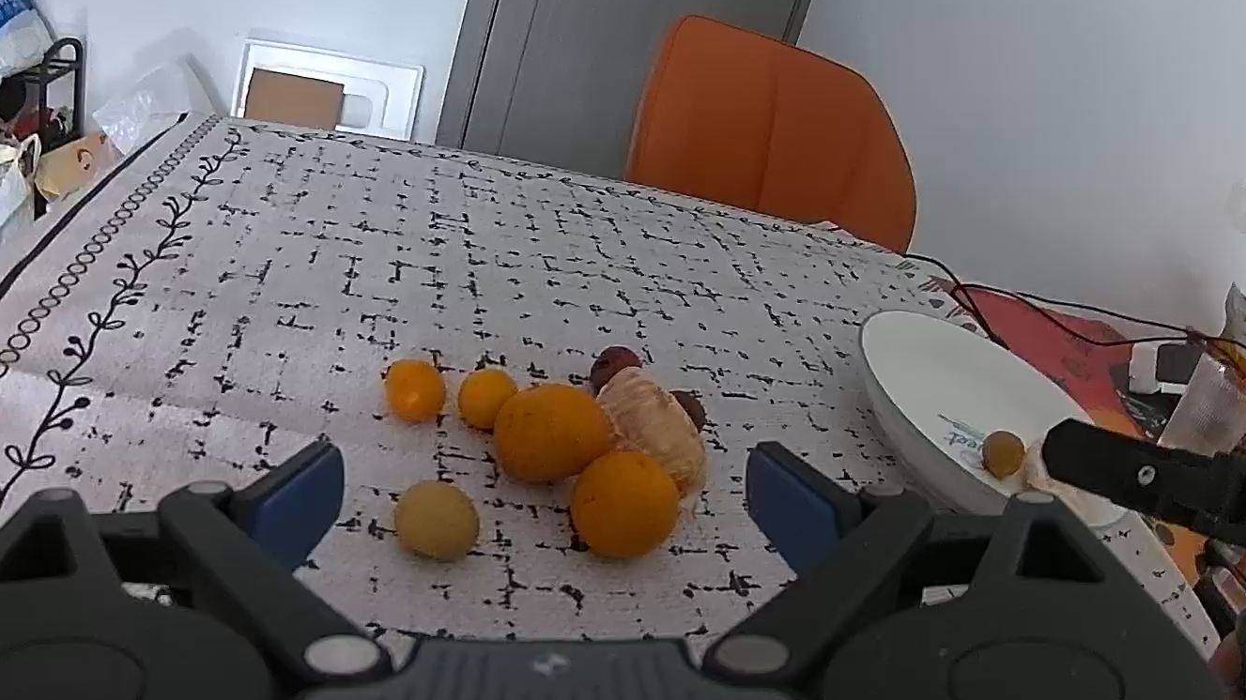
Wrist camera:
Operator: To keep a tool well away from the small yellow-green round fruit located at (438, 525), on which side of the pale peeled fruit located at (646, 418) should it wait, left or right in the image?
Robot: right
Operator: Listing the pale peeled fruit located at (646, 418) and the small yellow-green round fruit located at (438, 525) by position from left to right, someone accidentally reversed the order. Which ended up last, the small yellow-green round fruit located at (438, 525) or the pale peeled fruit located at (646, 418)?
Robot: the small yellow-green round fruit
